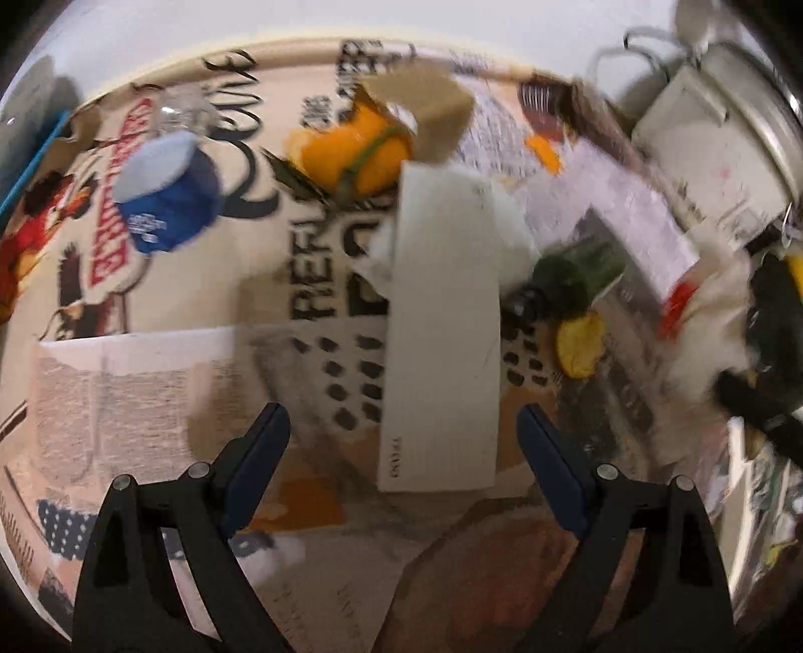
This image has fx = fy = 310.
Input: Left or right: which way does the orange peel travel to reach the blue cup in this shot?
[A] left
[B] right
Output: [A] left
Input: Based on the photo, is the long white box at <442, 332> narrow enough to grip with fingers that open to 11cm?
[A] Yes
[B] No
Output: [A] Yes
Input: In terms of the image's left and right, which way does the yellow scrap go to reach the orange peel?
[A] right
[B] left
Output: [B] left
Input: If you use the long white box at <442, 332> as a reference, is the yellow scrap on the left or the right in the photo?
[A] left
[B] right
Output: [B] right
